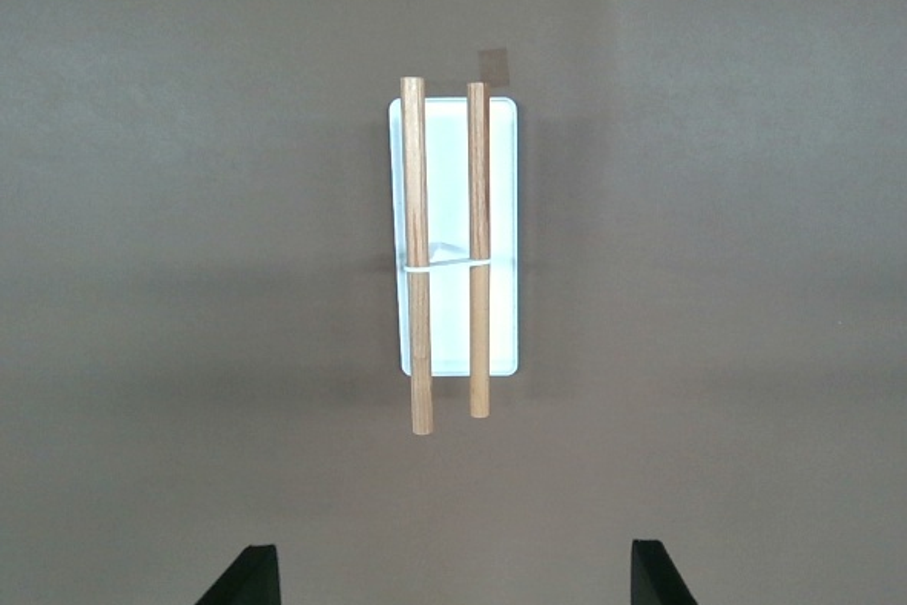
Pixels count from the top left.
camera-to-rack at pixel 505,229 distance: 50.8 cm
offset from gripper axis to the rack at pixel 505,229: 1.8 cm right, 11.5 cm up
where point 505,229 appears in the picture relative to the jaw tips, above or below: above
